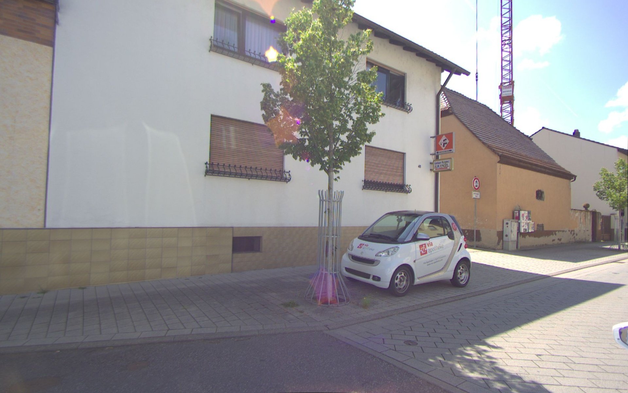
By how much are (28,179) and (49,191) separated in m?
0.34

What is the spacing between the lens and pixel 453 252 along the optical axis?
689cm

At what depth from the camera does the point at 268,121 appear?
556 cm

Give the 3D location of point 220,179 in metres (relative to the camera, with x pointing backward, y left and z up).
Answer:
(-7.51, 2.22, 0.44)

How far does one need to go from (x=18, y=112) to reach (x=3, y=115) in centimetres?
19

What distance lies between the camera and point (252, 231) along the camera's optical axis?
7.95 m

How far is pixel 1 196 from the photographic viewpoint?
5349 mm

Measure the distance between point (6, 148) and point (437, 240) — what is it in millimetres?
7919

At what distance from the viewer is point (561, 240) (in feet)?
66.3

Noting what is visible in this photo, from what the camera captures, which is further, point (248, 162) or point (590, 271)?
point (590, 271)

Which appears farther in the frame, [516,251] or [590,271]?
[516,251]

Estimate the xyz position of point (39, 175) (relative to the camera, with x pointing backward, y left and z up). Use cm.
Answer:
(-564, 484, 40)

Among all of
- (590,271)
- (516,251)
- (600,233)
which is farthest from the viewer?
(600,233)

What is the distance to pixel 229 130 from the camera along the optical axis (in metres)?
7.75

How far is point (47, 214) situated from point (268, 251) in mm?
4454

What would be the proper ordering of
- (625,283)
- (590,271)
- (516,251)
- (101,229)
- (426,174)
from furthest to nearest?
(516,251), (426,174), (590,271), (625,283), (101,229)

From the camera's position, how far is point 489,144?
15.5m

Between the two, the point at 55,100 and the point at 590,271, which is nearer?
the point at 55,100

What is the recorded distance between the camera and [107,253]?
20.2 ft

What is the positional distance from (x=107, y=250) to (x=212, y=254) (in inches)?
79.2

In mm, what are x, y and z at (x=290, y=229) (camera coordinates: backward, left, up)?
(-8570, 686, -778)

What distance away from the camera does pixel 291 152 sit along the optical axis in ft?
18.6

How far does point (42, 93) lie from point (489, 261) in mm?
12063
